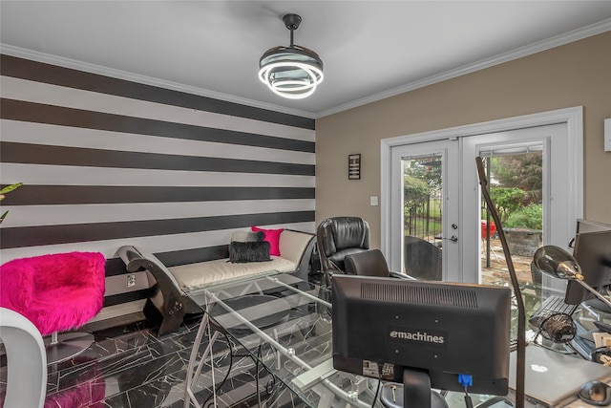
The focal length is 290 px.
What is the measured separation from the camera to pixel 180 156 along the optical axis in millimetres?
3521

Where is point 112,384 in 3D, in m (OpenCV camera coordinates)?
(-1.39, 1.30, 2.12)

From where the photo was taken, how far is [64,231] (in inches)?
112

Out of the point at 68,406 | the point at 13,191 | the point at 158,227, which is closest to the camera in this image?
the point at 68,406

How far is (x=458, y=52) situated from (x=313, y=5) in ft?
4.87

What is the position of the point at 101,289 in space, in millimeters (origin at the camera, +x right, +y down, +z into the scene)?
(-1771, 747, 2561)

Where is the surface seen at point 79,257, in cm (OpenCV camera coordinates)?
(-205, 49, 267)

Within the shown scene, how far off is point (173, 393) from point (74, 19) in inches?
110

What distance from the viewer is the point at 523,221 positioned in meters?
2.69

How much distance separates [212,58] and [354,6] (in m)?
1.46

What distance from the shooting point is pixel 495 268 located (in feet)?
9.52

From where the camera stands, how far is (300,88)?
2309 mm

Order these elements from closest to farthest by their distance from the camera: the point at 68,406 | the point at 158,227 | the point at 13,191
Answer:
the point at 68,406 → the point at 13,191 → the point at 158,227

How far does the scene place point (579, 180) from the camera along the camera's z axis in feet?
7.66

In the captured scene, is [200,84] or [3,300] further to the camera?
[200,84]

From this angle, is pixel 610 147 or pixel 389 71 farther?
pixel 389 71

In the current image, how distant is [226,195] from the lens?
3.90m

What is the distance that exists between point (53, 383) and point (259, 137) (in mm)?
3268

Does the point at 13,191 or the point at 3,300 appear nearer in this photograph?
the point at 3,300

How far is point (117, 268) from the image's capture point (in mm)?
3115

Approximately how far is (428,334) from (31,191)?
11.3 feet

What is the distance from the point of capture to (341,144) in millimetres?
4371

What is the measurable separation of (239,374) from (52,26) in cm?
303
